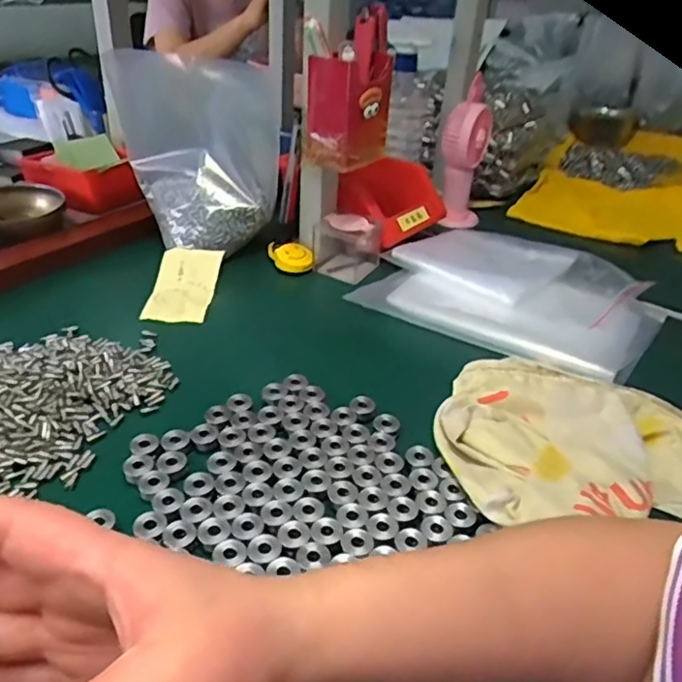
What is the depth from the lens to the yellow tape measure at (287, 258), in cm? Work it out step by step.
Opposite edges: (268, 255), (313, 255)
True span parallel to the image plane ~ 5.0 cm
Span in the image = 313 - 268 = 45 px
Focal length ~ 620 px
Depth = focal length * true span / span in the image = 620 * 5.0 / 45 = 68.9 cm
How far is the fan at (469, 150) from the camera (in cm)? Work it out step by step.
Opposite edges: (477, 72), (453, 228)
True span parallel to the image plane ~ 20.9 cm
Span in the image = sqrt((477 - 453)**2 + (228 - 72)**2) = 158 px
Depth = focal length * true span / span in the image = 620 * 20.9 / 158 = 82.0 cm
